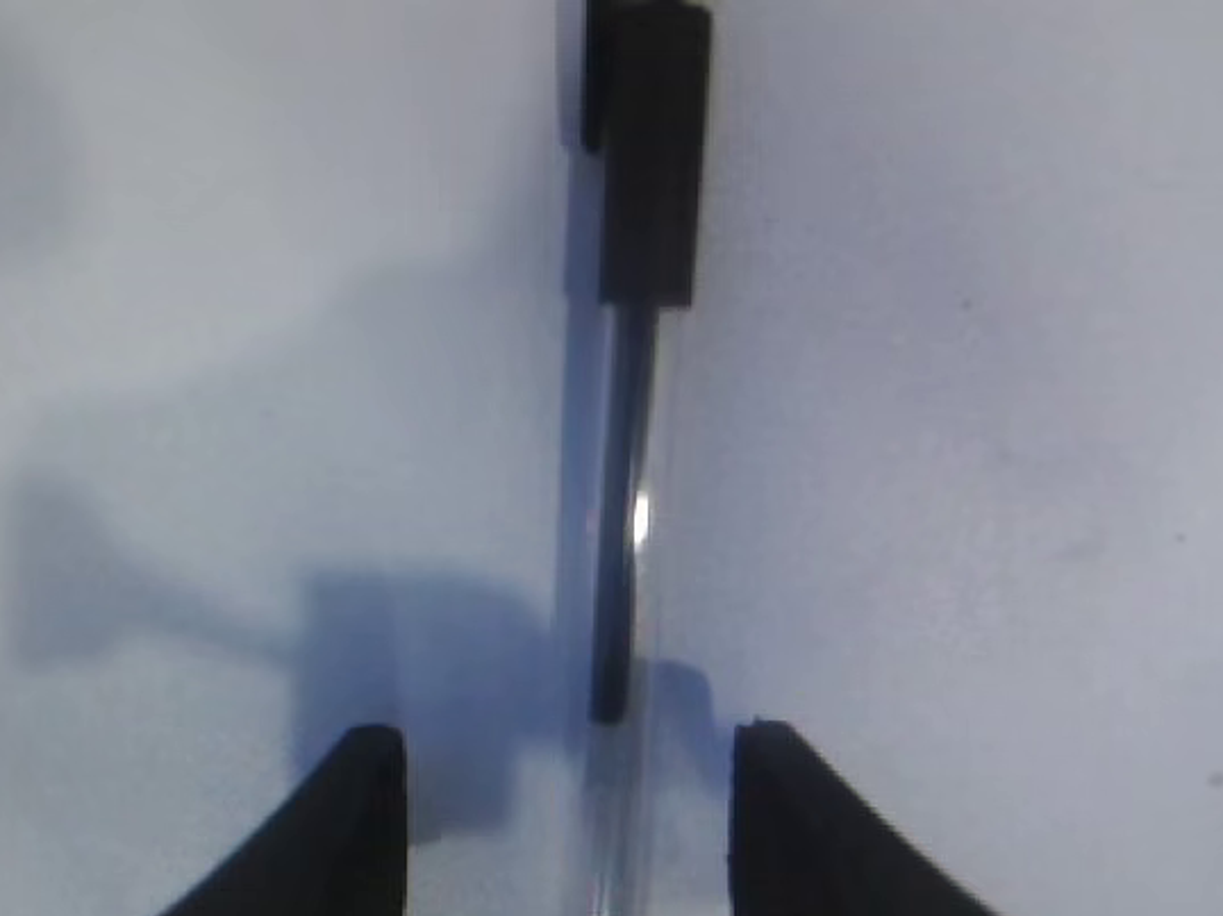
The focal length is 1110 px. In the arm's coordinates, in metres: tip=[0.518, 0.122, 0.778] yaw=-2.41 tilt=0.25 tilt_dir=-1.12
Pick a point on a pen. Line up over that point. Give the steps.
Pen: pixel (649, 46)
Spot straight below the gripper: (565, 771)
Error right in the picture ≈ 0.008 m
Error up in the picture ≈ 0.079 m
Picture right, in the arm's axes = (cos(yaw), sin(yaw)) = (cos(-2.41), sin(-2.41)) = (-0.744, -0.668)
Picture up, in the arm's axes = (-sin(yaw), cos(yaw)) = (0.668, -0.744)
Move = error right × picture right + error up × picture up = 0.008 × (-0.744, -0.668) + 0.079 × (0.668, -0.744) = (0.047, -0.064) m
Goal = tip + move = (0.518, 0.122) + (0.047, -0.064) = (0.565, 0.058) m
Length of the move = √(0.047² + (-0.064)²) = 0.079 m
Lined up before the move (within 0.02 m)? 0.079 ≥ 0.02, so no
